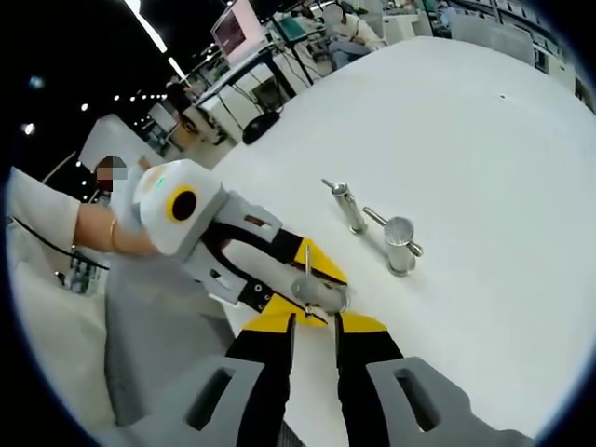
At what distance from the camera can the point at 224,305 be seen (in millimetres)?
225

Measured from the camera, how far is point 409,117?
239mm

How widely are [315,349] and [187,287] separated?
20.4cm

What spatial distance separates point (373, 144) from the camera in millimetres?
243

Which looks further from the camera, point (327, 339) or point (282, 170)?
point (282, 170)

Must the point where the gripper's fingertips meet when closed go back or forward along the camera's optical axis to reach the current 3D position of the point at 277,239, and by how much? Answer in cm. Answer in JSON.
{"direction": "forward", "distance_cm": 3.1}

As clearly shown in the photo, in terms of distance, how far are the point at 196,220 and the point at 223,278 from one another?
0.166 ft

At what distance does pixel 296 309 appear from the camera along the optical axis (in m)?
0.138

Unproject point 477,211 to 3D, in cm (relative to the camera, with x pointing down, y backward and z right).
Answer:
(-1.5, -14.0, 16.4)

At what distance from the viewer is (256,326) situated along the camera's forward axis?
8.6 cm

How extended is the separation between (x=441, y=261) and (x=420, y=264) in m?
0.020

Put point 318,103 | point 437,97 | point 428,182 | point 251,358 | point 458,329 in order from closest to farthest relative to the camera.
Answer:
point 251,358 → point 458,329 → point 428,182 → point 437,97 → point 318,103

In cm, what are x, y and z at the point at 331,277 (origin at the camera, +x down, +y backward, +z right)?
(4.0, -15.1, 1.8)

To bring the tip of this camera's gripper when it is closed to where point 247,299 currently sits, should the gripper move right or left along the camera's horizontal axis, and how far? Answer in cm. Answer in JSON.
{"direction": "left", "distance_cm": 5.0}

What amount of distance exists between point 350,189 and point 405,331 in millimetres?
161

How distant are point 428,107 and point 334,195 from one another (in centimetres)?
25.7

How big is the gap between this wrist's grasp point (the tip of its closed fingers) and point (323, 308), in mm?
20

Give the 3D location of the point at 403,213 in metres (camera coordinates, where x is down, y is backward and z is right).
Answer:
(-0.013, -0.180, 0.094)

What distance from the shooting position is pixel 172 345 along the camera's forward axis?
16.3 centimetres

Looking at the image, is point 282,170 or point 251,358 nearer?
point 251,358

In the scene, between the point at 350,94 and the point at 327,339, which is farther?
the point at 350,94

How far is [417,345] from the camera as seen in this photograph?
119 millimetres

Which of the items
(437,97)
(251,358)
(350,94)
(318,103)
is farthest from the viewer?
(318,103)

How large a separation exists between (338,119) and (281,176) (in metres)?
0.148

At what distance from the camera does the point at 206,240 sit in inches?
6.12

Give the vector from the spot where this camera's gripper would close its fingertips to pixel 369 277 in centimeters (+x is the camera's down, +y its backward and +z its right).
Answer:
(-1.7, -4.1, 5.0)

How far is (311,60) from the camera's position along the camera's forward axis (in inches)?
60.76
